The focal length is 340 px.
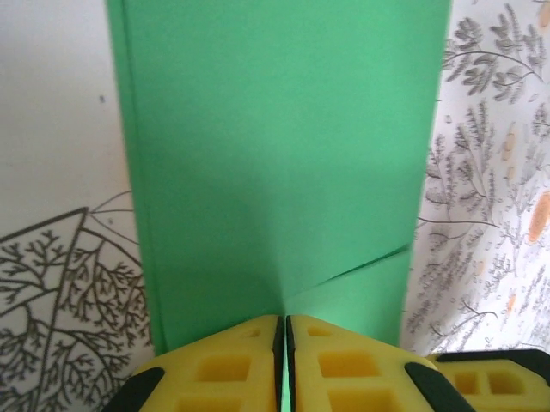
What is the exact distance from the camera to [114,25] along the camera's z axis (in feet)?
0.17

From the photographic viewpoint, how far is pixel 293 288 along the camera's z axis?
0.10 metres

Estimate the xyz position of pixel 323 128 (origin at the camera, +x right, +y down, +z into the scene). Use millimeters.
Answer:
(12, -20, 87)

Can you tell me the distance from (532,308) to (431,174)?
0.859ft

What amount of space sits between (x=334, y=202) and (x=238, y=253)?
0.03 meters

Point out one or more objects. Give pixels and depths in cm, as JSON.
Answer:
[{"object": "paper", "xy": [275, 154], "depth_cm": 7.9}]

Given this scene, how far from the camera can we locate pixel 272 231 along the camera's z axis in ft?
0.28

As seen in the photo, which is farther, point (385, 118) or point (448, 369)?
point (448, 369)

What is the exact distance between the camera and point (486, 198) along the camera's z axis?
16.8cm

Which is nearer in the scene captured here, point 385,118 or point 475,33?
point 385,118

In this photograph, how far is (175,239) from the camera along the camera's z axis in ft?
0.23

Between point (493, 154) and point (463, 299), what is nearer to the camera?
point (493, 154)

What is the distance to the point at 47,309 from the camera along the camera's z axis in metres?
0.06

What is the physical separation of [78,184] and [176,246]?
0.02m

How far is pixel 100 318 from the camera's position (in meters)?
0.06

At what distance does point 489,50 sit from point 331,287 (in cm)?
11.4

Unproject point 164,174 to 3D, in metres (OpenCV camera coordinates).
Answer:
(-0.022, -0.006, 0.064)

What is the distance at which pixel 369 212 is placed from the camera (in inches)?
4.22
